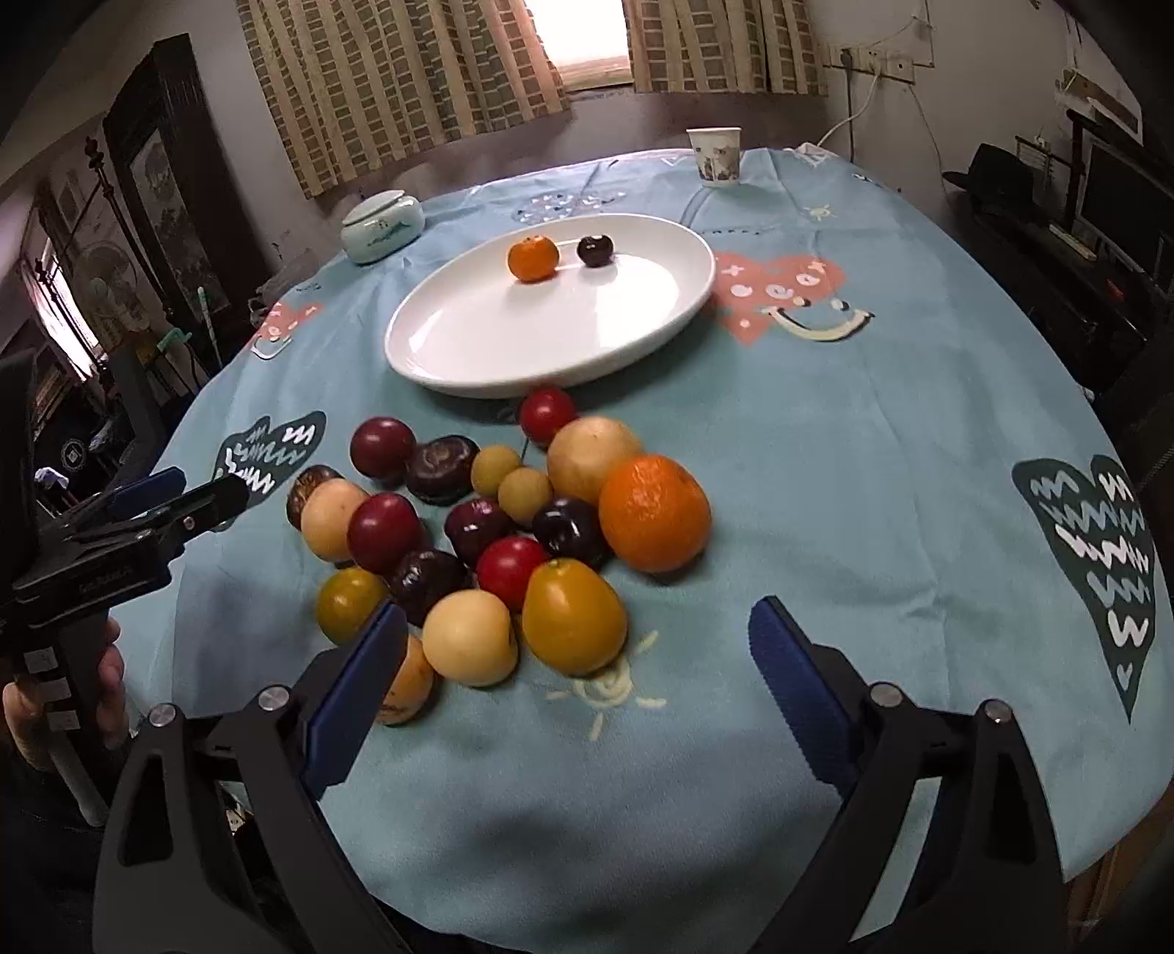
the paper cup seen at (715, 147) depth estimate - 44 cm
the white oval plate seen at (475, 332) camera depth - 34 cm
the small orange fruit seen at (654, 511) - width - 4 cm
